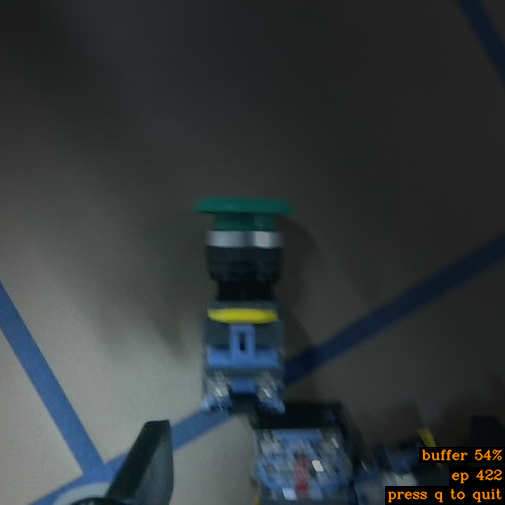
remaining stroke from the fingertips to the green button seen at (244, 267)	37 mm
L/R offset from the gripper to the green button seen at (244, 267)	left: 26 mm
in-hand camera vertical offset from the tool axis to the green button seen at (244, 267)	up: 48 mm
